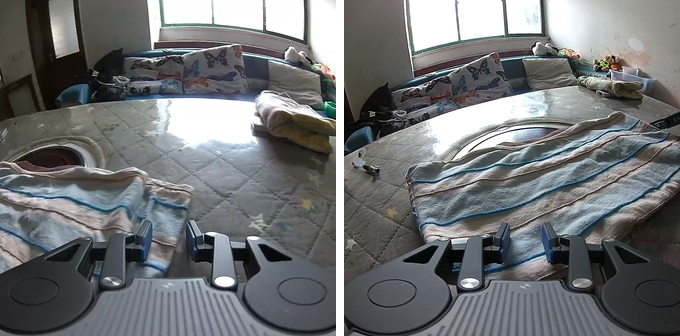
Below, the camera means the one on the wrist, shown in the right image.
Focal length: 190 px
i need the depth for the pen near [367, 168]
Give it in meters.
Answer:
0.306
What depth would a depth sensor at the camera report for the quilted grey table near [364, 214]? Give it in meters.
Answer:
0.214
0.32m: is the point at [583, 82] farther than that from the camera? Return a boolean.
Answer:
true
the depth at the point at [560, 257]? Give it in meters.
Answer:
0.096
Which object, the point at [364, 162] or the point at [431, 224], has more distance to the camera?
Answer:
point at [364, 162]
